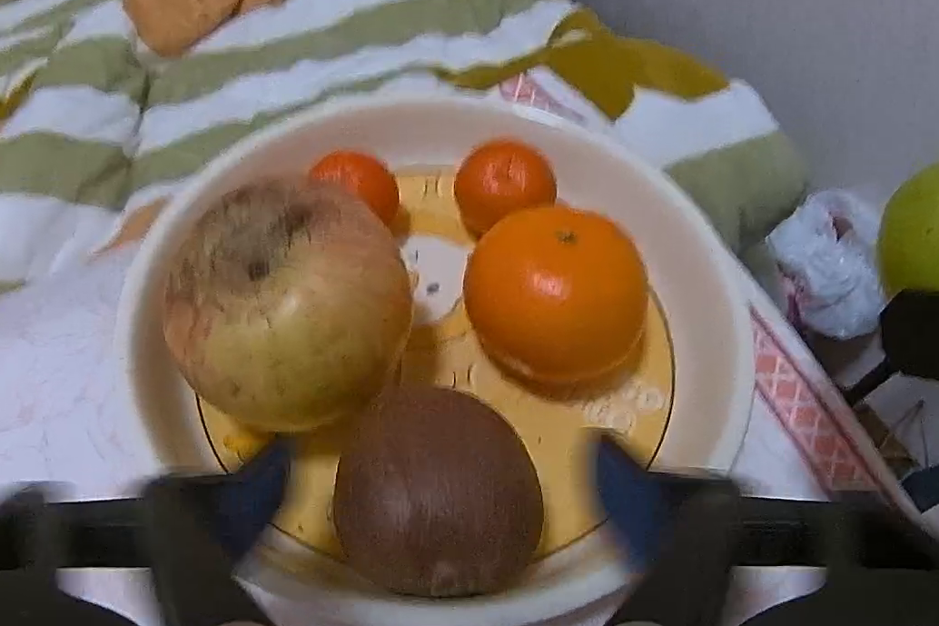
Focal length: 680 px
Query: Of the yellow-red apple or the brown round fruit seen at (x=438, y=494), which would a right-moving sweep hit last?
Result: The brown round fruit.
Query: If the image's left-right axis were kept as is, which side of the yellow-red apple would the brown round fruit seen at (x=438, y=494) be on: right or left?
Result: Right.
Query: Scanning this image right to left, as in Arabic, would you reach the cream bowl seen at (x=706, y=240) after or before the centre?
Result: Before.
